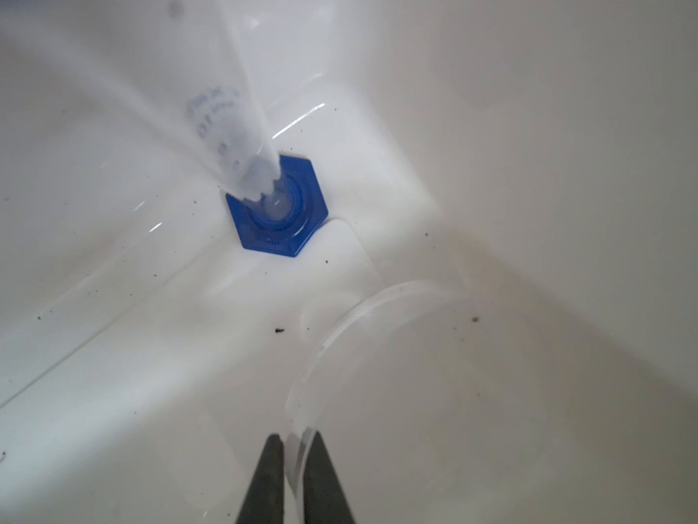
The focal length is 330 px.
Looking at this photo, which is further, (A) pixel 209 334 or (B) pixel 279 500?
(A) pixel 209 334

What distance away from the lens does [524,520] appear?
16.3 centimetres

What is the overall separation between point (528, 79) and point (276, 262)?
12.7 centimetres

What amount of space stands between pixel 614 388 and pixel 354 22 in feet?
0.607

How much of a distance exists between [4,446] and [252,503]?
0.163 m

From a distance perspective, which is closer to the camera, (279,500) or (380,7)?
(279,500)

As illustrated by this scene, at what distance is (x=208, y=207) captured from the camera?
13.5cm

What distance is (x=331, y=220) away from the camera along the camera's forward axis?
5.62 inches

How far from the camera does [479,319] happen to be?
15.5 cm

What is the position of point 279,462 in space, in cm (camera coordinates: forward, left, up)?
(7.8, 1.7, -4.6)

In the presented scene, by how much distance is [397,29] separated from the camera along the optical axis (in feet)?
0.469

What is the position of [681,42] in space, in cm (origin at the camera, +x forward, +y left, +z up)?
(15.5, -12.8, 8.1)

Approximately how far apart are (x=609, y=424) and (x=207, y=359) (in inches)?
7.08

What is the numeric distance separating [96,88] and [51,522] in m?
0.194

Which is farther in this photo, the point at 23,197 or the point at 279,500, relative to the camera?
the point at 23,197

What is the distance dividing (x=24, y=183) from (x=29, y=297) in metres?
0.048

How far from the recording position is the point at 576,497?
0.543ft

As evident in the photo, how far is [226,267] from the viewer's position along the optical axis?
0.138m

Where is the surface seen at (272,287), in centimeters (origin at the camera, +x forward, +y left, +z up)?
(14.1, 3.4, -1.1)

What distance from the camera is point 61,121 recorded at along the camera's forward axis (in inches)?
4.86

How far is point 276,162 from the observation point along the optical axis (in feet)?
0.448
